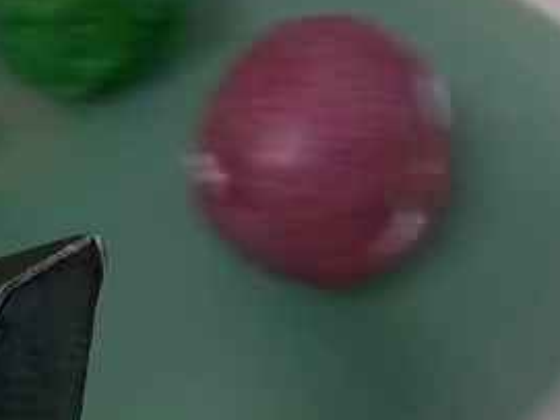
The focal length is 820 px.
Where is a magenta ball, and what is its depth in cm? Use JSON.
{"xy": [323, 145], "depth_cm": 17.1}
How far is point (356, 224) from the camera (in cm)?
17.7
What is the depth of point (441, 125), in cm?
19.5
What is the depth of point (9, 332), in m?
0.072
